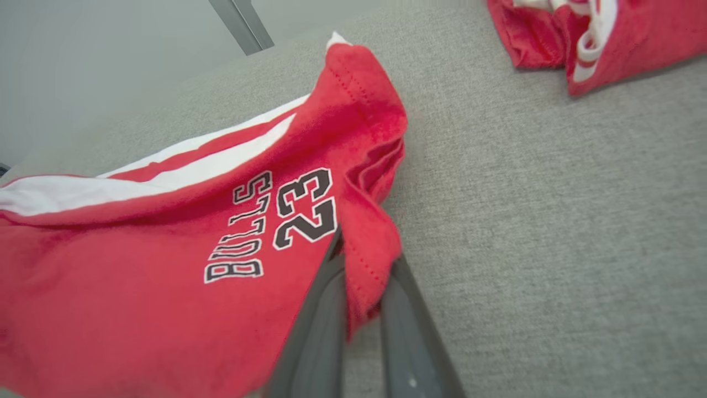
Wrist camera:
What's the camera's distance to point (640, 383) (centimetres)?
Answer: 8 cm or so.
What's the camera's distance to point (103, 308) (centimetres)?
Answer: 12 cm or so.
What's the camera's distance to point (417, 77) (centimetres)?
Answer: 18 cm or so.
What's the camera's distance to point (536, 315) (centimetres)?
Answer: 9 cm or so.
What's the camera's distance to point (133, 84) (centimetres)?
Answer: 66 cm or so.
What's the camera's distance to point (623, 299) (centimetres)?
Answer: 9 cm or so.
